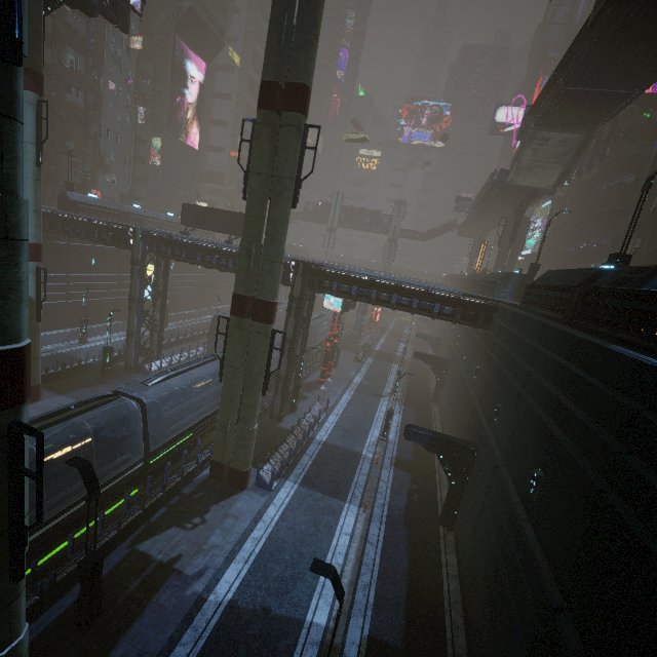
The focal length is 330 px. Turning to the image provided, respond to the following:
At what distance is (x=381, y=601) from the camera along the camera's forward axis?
13.0 metres

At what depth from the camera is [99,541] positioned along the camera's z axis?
12164mm

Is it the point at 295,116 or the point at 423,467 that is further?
the point at 423,467

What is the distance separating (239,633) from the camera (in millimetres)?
11016

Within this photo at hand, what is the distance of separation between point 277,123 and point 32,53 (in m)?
14.6

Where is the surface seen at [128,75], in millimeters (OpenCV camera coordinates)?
(-29099, -36879, 47875)

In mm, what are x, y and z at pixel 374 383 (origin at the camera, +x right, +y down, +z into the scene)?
(5141, 6181, 36969)

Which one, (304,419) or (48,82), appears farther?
(48,82)

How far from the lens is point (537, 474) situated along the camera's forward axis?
9.95 m

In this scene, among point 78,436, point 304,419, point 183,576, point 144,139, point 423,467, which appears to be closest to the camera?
point 183,576

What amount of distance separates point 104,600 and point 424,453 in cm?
1990

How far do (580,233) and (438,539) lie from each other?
3674 cm

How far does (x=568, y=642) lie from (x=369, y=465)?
49.9 ft

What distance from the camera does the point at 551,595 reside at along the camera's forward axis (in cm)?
786

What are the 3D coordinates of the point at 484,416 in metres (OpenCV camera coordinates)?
(8.50, 4.80, 17.95)

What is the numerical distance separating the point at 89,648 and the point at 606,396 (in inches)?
630

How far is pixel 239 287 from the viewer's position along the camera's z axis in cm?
1547

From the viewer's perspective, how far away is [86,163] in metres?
43.0

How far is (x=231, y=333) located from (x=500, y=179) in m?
32.6

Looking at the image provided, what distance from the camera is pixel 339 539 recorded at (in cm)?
1550

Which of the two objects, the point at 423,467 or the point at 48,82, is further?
the point at 48,82

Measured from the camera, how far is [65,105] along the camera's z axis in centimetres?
4231

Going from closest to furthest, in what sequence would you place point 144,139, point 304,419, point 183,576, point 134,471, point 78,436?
point 183,576
point 78,436
point 134,471
point 304,419
point 144,139
